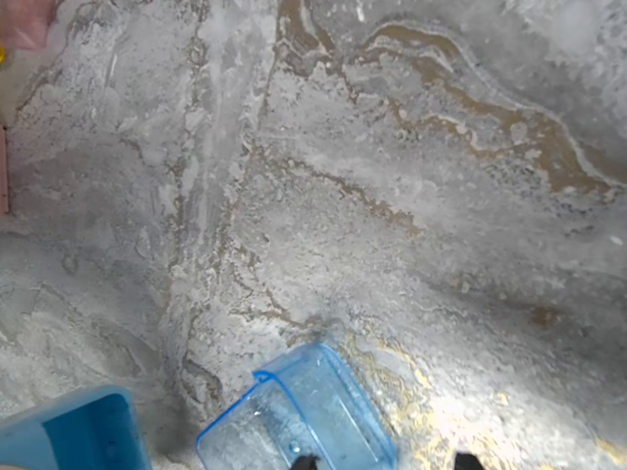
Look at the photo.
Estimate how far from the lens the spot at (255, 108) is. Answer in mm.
168
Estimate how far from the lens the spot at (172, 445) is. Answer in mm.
217
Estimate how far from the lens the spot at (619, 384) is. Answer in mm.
102
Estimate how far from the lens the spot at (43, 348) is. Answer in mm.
275
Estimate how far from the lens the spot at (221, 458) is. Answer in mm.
198
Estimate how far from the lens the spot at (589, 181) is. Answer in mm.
103
